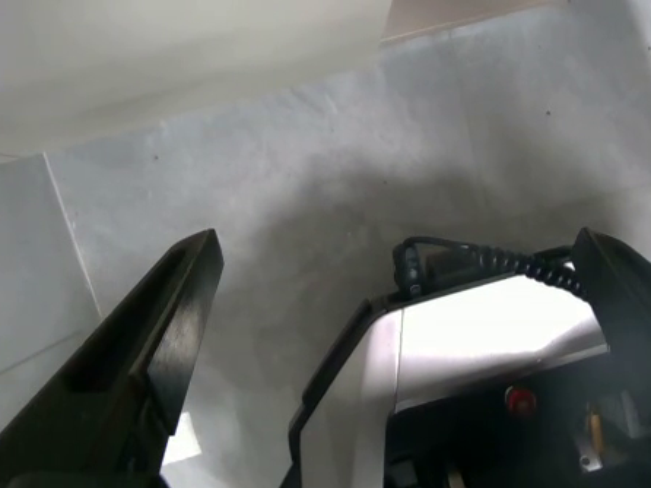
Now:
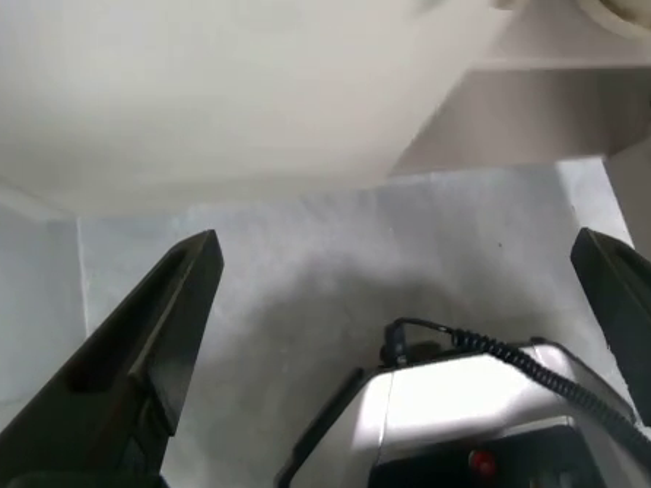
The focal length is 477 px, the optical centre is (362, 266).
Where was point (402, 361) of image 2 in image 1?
[415, 292]
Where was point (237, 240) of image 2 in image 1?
[223, 152]
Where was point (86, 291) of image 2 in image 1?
[73, 231]
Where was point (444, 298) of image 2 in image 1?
[480, 190]
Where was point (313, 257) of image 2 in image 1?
[314, 160]
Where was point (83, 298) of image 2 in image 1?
[72, 239]
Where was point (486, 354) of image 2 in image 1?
[521, 275]
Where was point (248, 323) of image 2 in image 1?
[253, 246]
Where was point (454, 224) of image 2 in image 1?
[487, 93]
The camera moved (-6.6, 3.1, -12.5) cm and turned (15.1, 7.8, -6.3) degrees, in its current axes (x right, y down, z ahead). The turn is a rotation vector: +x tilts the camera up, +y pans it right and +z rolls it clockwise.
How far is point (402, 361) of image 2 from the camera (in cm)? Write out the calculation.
Same point in image 1: (415, 292)
Lens distortion: small
Without the rotation = (415, 292) rotated by (-15.1, -7.8, 6.3) degrees = (340, 425)
Disparity in y = 425 - 361 = 64 px
Pixels from centre = 425 - 266 = 159 px
Depth = (focal length · move down - pixels from centre · move ahead) / disparity = (477 · 3.1 - 159 · (-12.5)) / 64 = (1478.7 - (-1987.5)) / 64 = 3466.2 / 64 = 54.2 cm
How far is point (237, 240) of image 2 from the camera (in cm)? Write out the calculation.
Same point in image 1: (223, 152)
Lens distortion: small
Without the rotation = (223, 152) rotated by (-15.1, -7.8, 6.3) degrees = (162, 259)
Disparity in x = 162 - 237 = -75 px
Pixels from centre = 162 - 362 = -200 px
Depth = (focal length · move right - pixels from centre · move ahead) / disparity = (477 · (-6.6) - (-200) · (-12.5)) / (-75) = (-3148.2 - 2500) / (-75) = -5648.2 / (-75) = 75.3 cm
